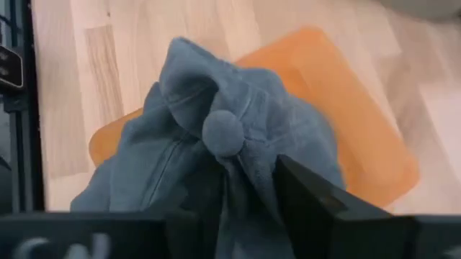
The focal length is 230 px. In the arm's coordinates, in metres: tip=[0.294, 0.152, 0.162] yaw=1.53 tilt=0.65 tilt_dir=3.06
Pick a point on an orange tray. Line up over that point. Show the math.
Orange tray: at (360, 122)
Where the gripper would land: (252, 166)
Error right in the picture ≈ 0.162 m
Error up in the picture ≈ 0.078 m
Picture right, in the arm's axes = (cos(yaw), sin(yaw)) = (cos(1.53), sin(1.53)) = (0.041, 0.999)
Picture up, in the arm's axes = (-sin(yaw), cos(yaw)) = (-0.999, 0.041)
Move = error right · picture right + error up · picture up = 0.162 · (0.041, 0.999) + 0.078 · (-0.999, 0.041) = (-0.071, 0.165) m
Goal = tip + move = (0.294, 0.152) + (-0.071, 0.165) = (0.223, 0.317) m
Distance to move = √((-0.071)² + 0.165²) = 0.180 m
Lined up before the move (within 0.02 m)? 0.180 ≥ 0.02, so no
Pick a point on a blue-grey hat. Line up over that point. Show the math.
Blue-grey hat: at (217, 144)
Where the gripper would land: (252, 166)
Error right in the picture ≈ -0.016 m
Error up in the picture ≈ 0.004 m
Picture right, in the arm's axes = (cos(yaw), sin(yaw)) = (cos(1.53), sin(1.53)) = (0.041, 0.999)
Picture up, in the arm's axes = (-sin(yaw), cos(yaw)) = (-0.999, 0.041)
Move = error right · picture right + error up · picture up = -0.016 · (0.041, 0.999) + 0.004 · (-0.999, 0.041) = (-0.005, -0.016) m
Goal = tip + move = (0.294, 0.152) + (-0.005, -0.016) = (0.289, 0.136) m
Distance to move = √((-0.005)² + (-0.016)²) = 0.017 m
Lined up before the move (within 0.02 m)? 0.017 < 0.02, so yes
